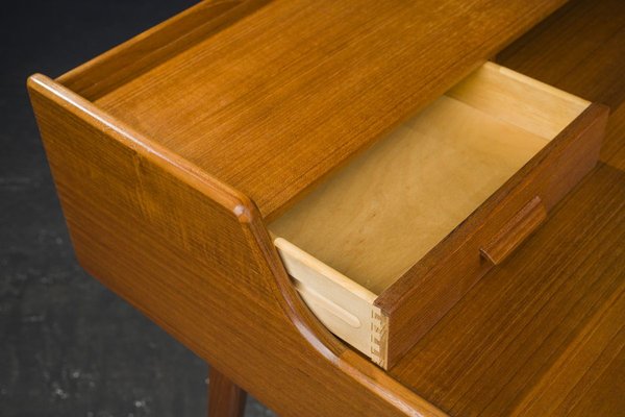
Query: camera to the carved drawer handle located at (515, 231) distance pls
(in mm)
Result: approximately 1480 millimeters
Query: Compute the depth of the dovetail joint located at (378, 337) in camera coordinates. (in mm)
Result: approximately 1378 millimeters
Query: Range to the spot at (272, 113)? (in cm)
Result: approximately 150.9 centimeters
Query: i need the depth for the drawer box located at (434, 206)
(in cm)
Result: approximately 157.0 centimeters
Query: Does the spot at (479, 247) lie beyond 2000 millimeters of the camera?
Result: no
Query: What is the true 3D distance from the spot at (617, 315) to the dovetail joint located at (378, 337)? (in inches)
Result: approximately 9.5 inches
